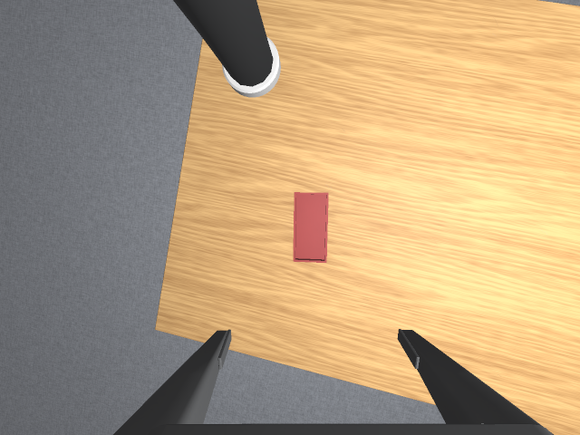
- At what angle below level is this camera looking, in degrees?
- about 83°
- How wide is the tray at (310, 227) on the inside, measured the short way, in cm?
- about 4.8 cm
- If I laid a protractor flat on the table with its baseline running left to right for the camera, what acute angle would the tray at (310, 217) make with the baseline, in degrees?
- about 89°
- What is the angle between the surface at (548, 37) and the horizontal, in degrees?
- about 0°
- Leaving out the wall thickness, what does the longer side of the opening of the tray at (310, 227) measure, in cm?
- about 10.6 cm
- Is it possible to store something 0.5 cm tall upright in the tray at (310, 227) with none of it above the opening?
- yep
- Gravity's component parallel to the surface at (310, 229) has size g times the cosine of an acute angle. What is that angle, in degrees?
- about 90°
